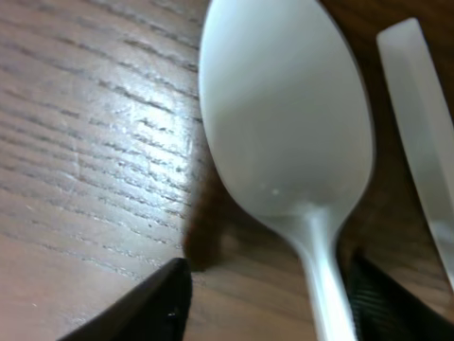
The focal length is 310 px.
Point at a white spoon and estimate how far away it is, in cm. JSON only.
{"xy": [287, 112], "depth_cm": 6.6}
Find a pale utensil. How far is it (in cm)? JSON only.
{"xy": [425, 124], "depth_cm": 7.0}
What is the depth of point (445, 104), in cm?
6.8
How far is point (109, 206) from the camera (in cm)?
8.9
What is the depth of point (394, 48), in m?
0.063
